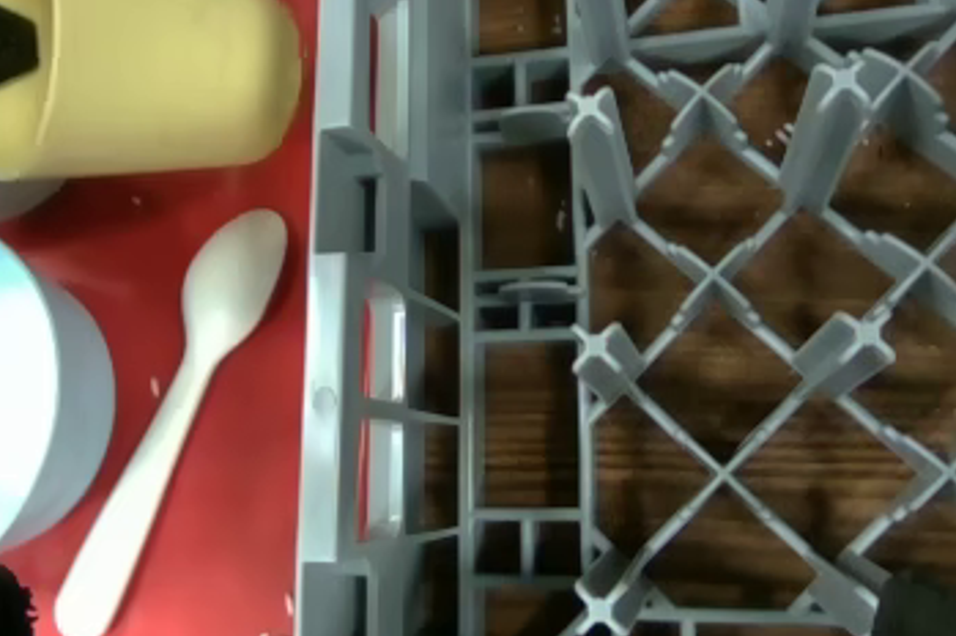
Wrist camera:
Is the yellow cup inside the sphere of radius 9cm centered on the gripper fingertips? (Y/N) N
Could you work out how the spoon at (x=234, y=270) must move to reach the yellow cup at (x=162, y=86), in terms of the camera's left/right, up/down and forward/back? left by 1.0cm / up by 5.3cm / back by 4.4cm
